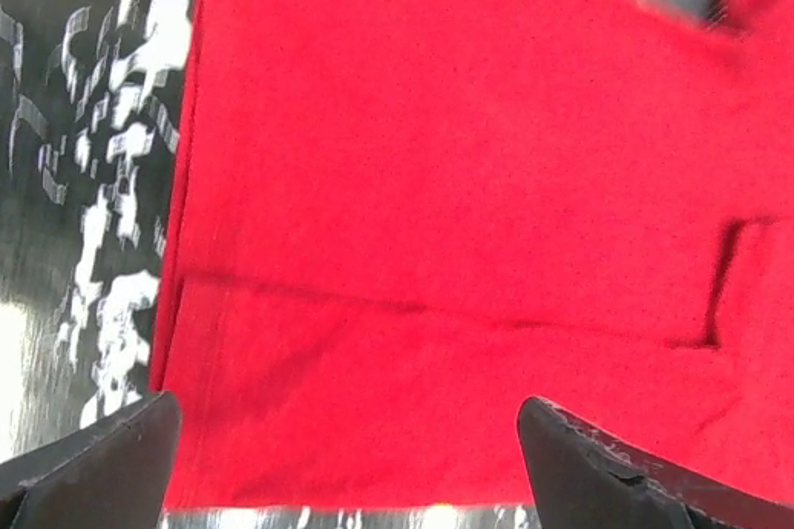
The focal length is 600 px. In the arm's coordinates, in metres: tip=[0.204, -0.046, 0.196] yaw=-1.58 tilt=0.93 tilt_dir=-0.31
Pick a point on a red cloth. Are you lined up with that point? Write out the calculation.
Red cloth: at (482, 186)
Going straight down, the gripper lands at: (225, 366)
Gap right in the picture ≈ 0.160 m
Gap up in the picture ≈ 0.113 m
Picture right, in the arm's axes = (cos(yaw), sin(yaw)) = (cos(-1.58), sin(-1.58)) = (-0.009, -1.000)
Picture up, in the arm's axes = (-sin(yaw), cos(yaw)) = (1.000, -0.009)
Move = gap right × picture right + gap up × picture up = 0.160 × (-0.009, -1.000) + 0.113 × (1.000, -0.009) = (0.112, -0.161) m
New position = tip + move = (0.204, -0.046) + (0.112, -0.161) = (0.316, -0.207) m
Length of the move = √(0.112² + (-0.161)²) = 0.196 m
Lined up (within 0.02 m)? 0.196 ≥ 0.02, so no
